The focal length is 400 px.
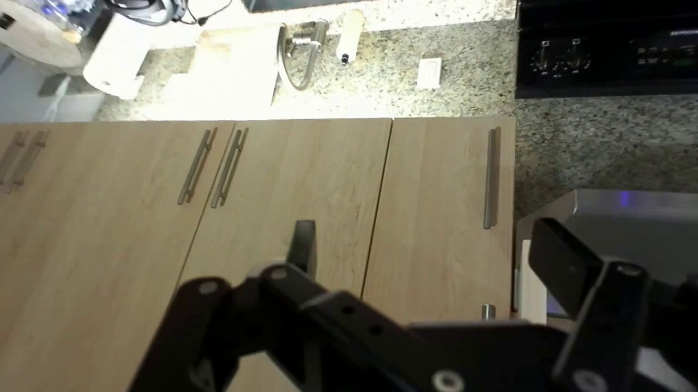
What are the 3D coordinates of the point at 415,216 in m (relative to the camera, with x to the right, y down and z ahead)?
(0.120, 0.038, 0.759)

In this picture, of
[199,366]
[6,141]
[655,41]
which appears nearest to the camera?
[199,366]

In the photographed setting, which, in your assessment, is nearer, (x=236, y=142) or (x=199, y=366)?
(x=199, y=366)

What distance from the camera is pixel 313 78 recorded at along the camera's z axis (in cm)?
138.5

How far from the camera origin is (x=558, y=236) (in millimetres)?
141

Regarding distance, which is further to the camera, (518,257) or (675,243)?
(518,257)

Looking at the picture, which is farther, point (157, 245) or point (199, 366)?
point (157, 245)

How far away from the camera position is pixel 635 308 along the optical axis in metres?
0.09

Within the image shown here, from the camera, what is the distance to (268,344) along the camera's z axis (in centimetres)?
11.5

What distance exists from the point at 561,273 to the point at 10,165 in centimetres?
144.7

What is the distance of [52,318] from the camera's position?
0.87 meters

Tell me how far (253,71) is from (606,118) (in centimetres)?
110.8

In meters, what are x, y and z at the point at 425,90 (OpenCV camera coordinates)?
(0.229, -0.332, 1.240)

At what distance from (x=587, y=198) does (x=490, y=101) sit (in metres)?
0.68

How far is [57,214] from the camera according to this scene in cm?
100.5

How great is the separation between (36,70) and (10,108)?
21.1cm

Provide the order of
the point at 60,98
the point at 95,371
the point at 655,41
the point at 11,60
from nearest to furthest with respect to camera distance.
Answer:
the point at 95,371
the point at 655,41
the point at 60,98
the point at 11,60

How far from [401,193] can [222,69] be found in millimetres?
997

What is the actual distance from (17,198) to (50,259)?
0.26 metres

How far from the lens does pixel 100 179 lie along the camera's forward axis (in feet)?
3.34

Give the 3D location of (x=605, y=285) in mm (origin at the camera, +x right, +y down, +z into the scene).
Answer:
(68, 24, 107)

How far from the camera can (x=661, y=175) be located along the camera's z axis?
3.151ft

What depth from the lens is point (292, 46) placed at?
1.43 m
